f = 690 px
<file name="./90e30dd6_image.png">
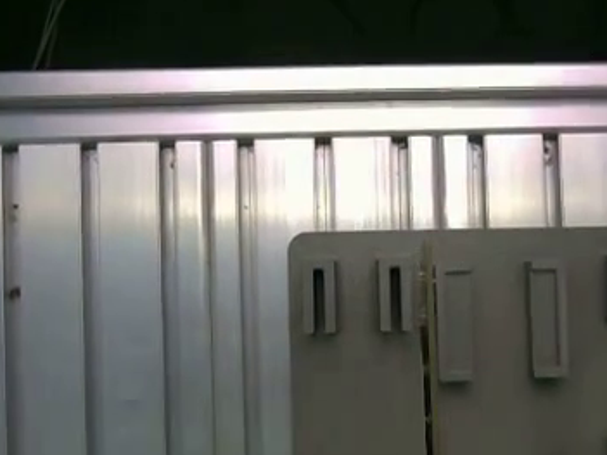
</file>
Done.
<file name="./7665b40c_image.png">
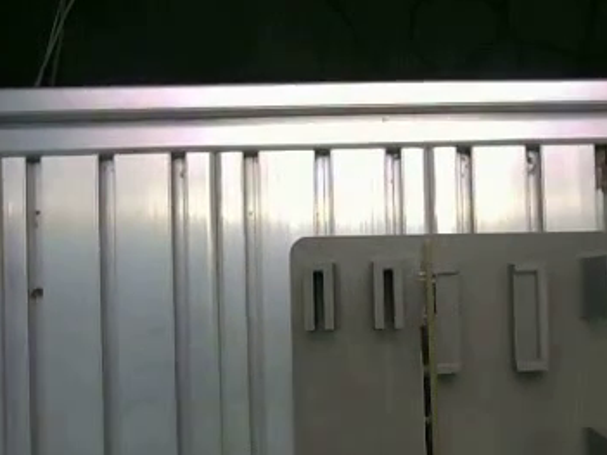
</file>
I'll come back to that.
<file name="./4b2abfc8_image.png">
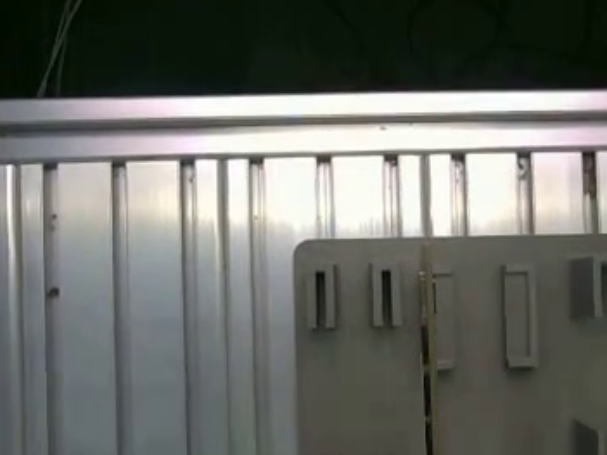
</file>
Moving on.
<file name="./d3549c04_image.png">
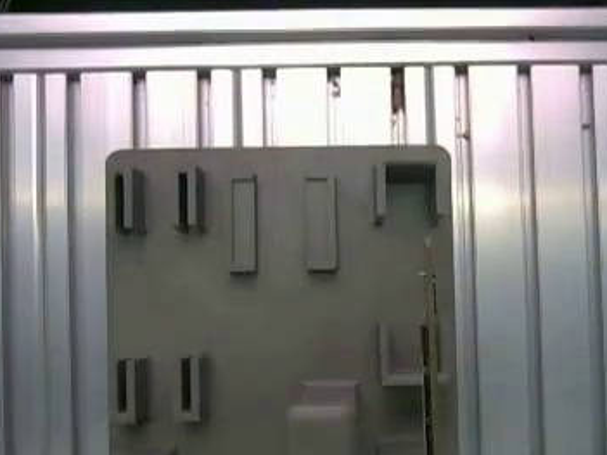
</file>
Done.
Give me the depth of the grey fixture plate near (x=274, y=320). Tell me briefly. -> About 0.411 metres.
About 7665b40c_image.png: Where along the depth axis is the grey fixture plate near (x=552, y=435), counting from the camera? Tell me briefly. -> 0.355 metres, roughly.
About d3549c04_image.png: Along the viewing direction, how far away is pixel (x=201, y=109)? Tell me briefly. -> Maybe 0.440 metres.
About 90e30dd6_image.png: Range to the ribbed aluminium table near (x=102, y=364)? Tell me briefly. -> About 0.359 metres.
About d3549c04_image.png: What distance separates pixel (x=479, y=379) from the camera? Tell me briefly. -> 0.405 metres.
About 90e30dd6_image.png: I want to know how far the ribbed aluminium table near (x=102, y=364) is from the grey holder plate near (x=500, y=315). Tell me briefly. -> 0.203 metres
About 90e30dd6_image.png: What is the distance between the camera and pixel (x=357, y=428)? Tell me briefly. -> Its depth is about 0.336 metres.
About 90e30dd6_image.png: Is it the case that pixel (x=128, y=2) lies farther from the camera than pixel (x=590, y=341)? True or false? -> true
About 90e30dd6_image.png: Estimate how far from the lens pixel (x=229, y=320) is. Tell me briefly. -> It's 0.356 metres away.
